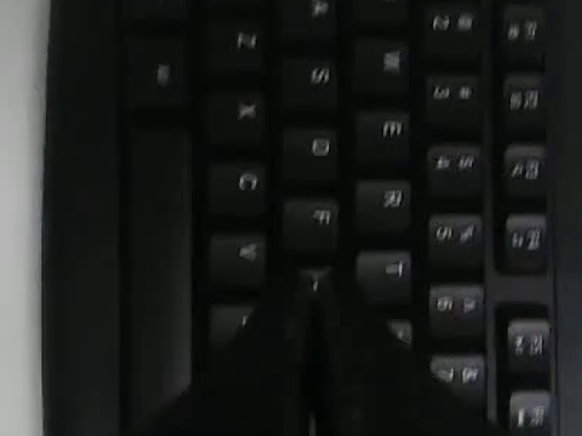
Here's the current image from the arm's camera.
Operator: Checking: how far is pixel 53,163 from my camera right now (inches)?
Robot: 7.3 inches
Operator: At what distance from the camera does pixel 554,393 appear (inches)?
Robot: 7.5 inches
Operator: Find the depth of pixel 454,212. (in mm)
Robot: 186 millimetres
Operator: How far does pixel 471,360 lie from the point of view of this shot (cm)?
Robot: 18.8 centimetres
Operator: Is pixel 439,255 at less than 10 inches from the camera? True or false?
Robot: true
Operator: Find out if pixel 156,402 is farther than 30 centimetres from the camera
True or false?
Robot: false
